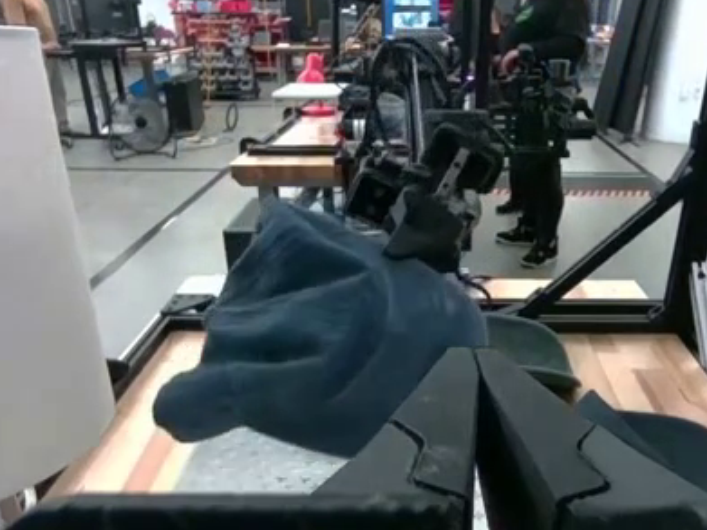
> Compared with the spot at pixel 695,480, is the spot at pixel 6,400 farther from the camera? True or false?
false
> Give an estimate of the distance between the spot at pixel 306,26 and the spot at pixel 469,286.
roughly 525.4 cm
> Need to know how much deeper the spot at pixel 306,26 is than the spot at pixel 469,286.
roughly 470.7 cm
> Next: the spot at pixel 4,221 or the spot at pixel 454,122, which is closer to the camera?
the spot at pixel 4,221
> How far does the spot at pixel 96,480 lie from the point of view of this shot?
roughly 59.8 cm
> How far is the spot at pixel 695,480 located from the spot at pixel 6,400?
roughly 54.9 cm
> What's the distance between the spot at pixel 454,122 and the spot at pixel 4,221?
roughly 33.4 cm
